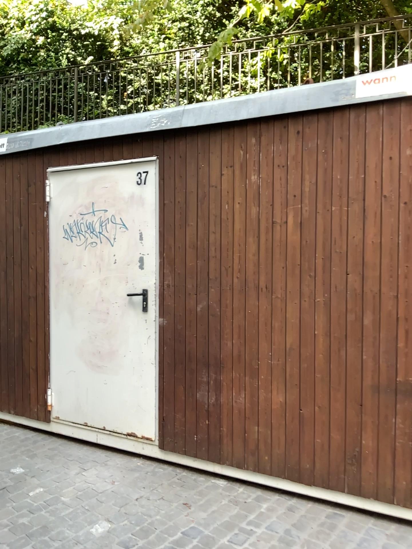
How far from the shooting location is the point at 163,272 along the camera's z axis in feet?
10.3

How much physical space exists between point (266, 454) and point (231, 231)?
4.63 feet

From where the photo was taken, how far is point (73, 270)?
3.55 metres

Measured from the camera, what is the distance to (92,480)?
2979mm

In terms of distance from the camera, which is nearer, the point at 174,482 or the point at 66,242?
the point at 174,482

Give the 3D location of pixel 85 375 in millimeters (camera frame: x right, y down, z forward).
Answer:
(-929, 787, 3510)

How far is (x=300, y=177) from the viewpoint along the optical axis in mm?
2689

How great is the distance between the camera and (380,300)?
2494 millimetres

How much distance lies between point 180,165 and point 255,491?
7.06 ft

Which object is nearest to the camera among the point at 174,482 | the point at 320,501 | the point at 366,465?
the point at 366,465

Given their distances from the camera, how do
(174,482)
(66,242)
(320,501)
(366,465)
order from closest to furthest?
(366,465) → (320,501) → (174,482) → (66,242)

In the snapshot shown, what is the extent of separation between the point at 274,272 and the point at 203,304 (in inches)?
21.1

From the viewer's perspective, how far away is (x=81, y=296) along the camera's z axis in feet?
11.5

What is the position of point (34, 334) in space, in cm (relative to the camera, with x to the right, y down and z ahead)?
(-143, 51, 379)

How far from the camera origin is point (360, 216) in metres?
2.53

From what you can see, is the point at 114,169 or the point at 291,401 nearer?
the point at 291,401

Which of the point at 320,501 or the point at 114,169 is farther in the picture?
the point at 114,169

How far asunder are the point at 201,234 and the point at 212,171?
41cm

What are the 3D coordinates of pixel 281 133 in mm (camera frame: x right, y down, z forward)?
(445, -840, 2742)

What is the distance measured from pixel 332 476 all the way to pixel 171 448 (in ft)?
3.65

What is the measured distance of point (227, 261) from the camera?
115 inches

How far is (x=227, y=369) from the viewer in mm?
2947

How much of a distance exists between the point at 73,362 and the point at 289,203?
2.08 metres
